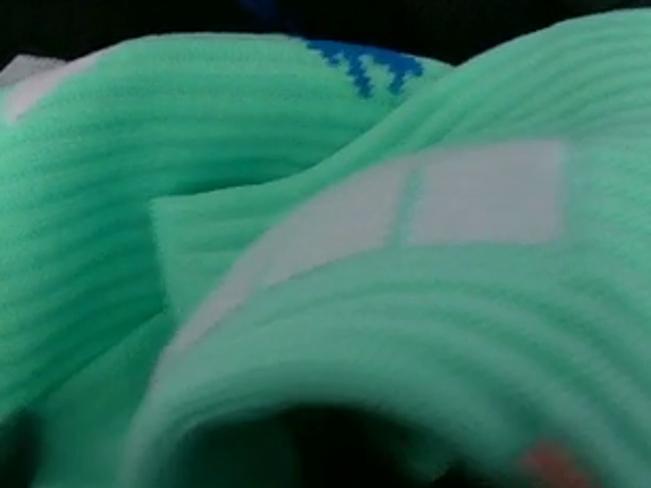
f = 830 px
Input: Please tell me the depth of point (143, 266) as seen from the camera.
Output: The camera is 12.8 cm from point (143, 266).
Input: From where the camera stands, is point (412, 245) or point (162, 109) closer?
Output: I'd say point (412, 245).
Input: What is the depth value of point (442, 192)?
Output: The depth is 10.6 cm.
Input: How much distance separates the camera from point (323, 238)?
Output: I'd estimate 10.9 cm.
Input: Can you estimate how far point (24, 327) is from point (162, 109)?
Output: approx 4.0 cm
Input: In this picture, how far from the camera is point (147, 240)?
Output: About 12.7 cm from the camera.
